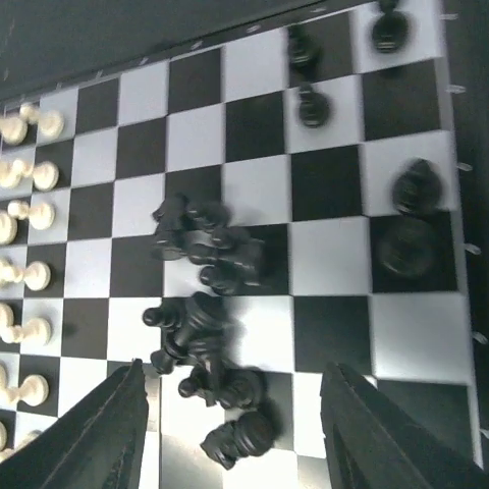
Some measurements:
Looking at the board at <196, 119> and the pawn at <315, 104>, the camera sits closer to the pawn.
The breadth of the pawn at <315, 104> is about 13 mm.
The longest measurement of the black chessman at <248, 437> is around 31 mm.
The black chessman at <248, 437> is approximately 14 mm in width.
